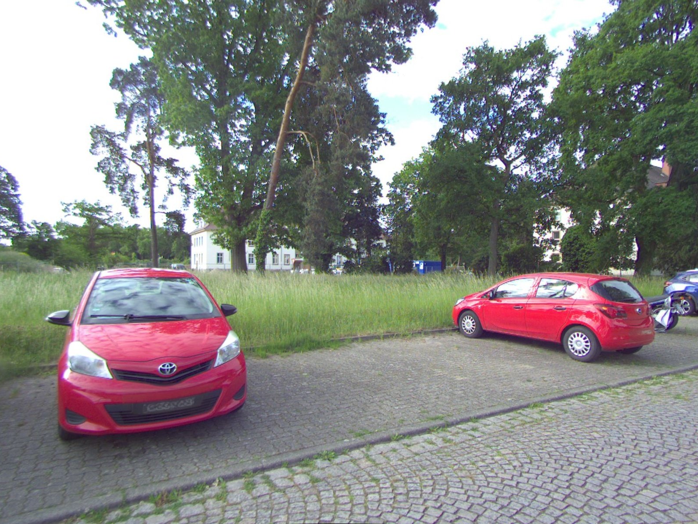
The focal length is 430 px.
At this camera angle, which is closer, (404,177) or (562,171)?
(562,171)

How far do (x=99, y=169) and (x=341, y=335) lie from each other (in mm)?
42425

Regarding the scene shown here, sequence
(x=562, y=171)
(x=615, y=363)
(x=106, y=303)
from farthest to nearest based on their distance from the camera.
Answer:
(x=562, y=171)
(x=615, y=363)
(x=106, y=303)

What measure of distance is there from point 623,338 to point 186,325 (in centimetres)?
694

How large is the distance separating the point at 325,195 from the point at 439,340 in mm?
16468

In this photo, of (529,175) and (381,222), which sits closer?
(529,175)

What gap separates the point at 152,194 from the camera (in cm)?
4205

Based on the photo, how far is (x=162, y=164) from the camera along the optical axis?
1730 inches

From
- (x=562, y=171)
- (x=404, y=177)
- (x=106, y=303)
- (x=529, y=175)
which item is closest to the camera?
(x=106, y=303)

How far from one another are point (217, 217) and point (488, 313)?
79.5 feet

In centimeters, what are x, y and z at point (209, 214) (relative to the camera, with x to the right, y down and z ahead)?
(-1016, -333, 3094)

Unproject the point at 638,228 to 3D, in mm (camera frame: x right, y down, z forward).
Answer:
(20789, -2300, 31306)

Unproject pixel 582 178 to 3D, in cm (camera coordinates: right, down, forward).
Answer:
(1606, -550, 3001)

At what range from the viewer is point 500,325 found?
8873mm

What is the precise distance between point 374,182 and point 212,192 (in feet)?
109

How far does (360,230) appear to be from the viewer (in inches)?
2204

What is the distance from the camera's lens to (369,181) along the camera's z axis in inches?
2385

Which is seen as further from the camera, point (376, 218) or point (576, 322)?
point (376, 218)

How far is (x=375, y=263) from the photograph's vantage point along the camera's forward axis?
53.6 metres

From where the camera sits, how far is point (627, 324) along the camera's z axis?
736 centimetres

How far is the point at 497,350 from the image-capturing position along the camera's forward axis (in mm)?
8098

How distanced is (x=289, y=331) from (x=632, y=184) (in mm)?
39376

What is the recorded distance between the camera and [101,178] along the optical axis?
41666mm
